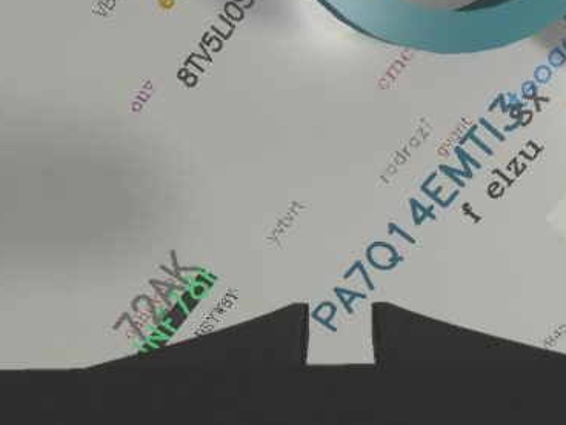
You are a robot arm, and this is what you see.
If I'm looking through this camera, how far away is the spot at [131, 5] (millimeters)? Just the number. 189
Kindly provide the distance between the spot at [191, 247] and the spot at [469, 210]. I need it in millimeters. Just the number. 104
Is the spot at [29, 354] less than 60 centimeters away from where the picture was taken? yes
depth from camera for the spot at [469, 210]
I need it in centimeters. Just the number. 20.3
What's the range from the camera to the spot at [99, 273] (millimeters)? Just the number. 219
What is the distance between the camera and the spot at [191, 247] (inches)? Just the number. 8.4
